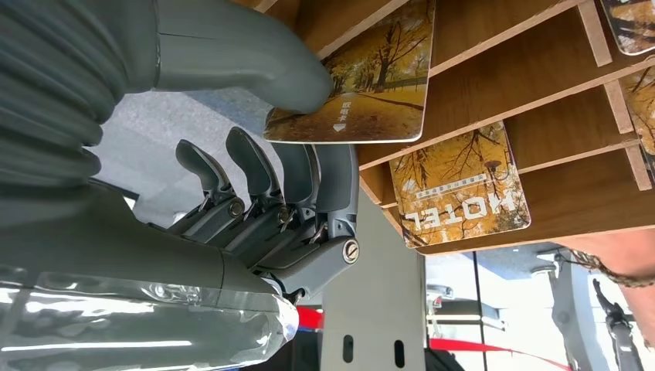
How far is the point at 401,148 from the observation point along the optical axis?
140 millimetres
